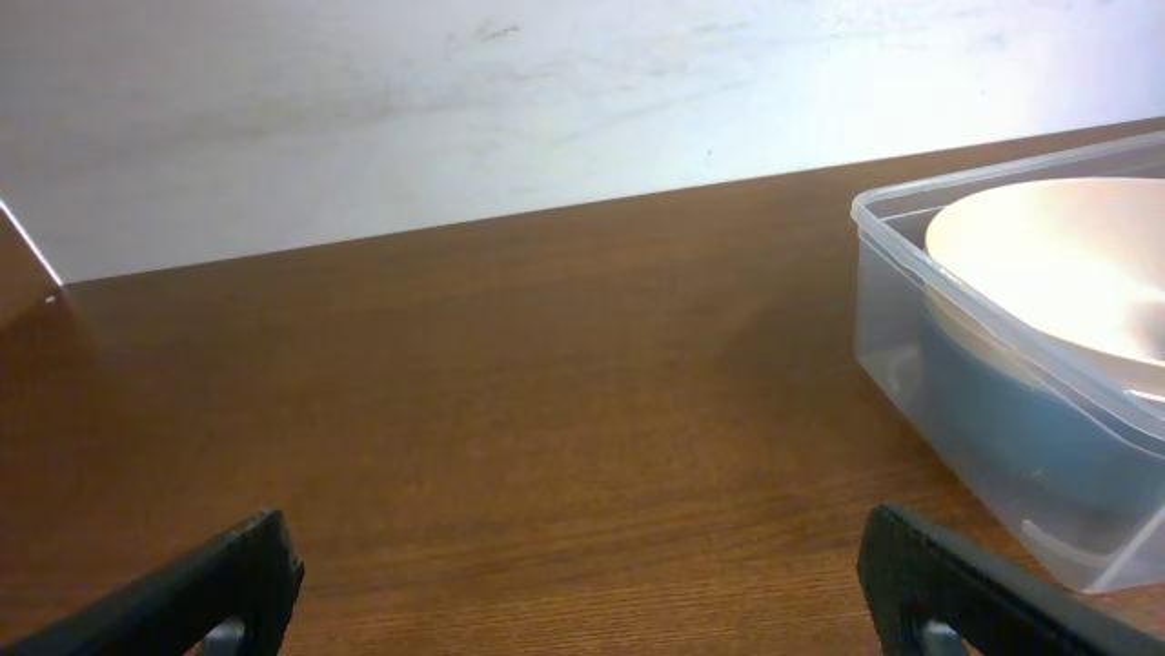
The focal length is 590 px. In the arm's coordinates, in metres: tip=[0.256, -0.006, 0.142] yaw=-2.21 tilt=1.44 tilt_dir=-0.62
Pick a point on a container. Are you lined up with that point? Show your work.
Container: pixel (1045, 436)
Where the gripper would land if lowered straight down: below the picture
Error right in the picture ≈ 0.159 m
Error up in the picture ≈ 0.097 m
Picture right, in the arm's axes = (cos(yaw), sin(yaw)) = (cos(-2.21), sin(-2.21)) = (-0.597, -0.803)
Picture up, in the arm's axes = (-sin(yaw), cos(yaw)) = (0.803, -0.597)
Move = error right × picture right + error up × picture up = 0.159 × (-0.597, -0.803) + 0.097 × (0.803, -0.597) = (-0.017, -0.186) m
Goal = tip + move = (0.256, -0.006) + (-0.017, -0.186) = (0.239, -0.192) m
Distance to move = √((-0.017)² + (-0.186)²) = 0.187 m
Lined up (within 0.02 m)? 0.187 ≥ 0.02, so no
